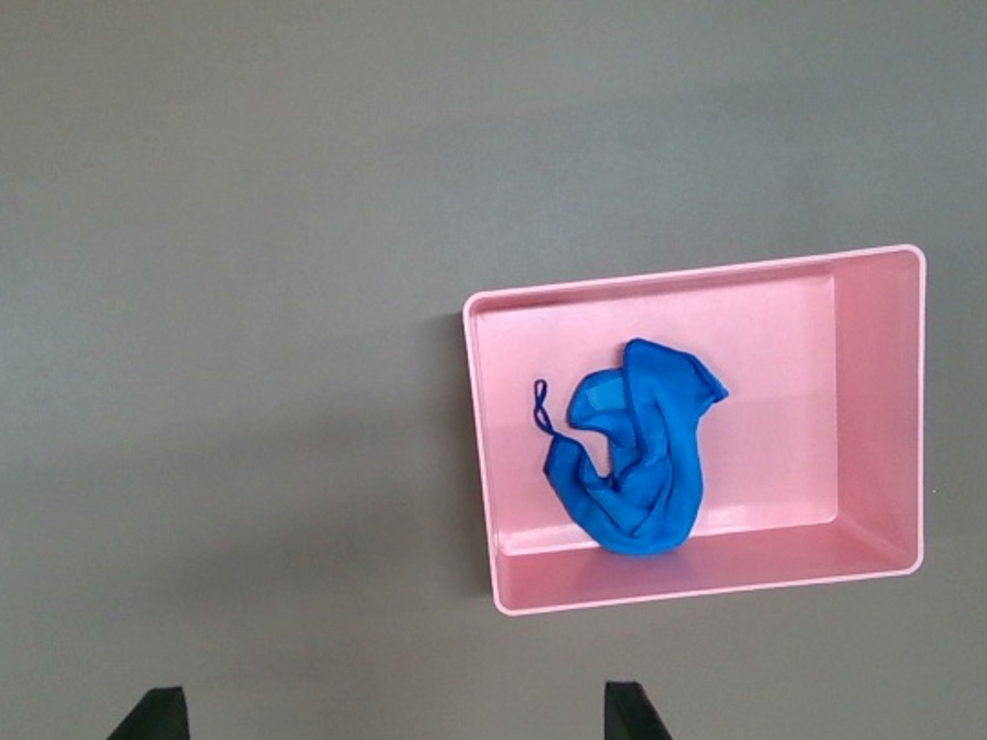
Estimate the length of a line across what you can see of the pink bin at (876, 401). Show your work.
Physical size ≈ 33.6 cm
Edges: (479, 456), (923, 407)
Size in the image = sqrt((923 - 479)^2 + (456 - 407)^2) = 447 px
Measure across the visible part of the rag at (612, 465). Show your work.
Physical size ≈ 17.0 cm
Edges: (595, 538), (643, 340)
Size in the image = sqrt((643 - 595)^2 + (538 - 340)^2) = 204 px
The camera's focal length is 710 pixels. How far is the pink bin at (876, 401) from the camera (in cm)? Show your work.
Distance from the camera = focal length * physical size / size in the image = 710 * 33.6 / 447 = 53.4 cm
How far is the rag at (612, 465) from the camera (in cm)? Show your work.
Distance from the camera = focal length * physical size / size in the image = 710 * 17.0 / 204 = 59.2 cm
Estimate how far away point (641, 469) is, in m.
0.58
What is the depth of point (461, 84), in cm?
55.9
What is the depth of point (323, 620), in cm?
64.4
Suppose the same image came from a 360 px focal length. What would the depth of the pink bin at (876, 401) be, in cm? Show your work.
Distance from the camera = focal length * physical size / size in the image = 360 * 33.6 / 447 = 27.1 cm
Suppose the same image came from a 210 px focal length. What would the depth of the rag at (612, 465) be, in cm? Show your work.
Distance from the camera = focal length * physical size / size in the image = 210 * 17.0 / 204 = 17.5 cm
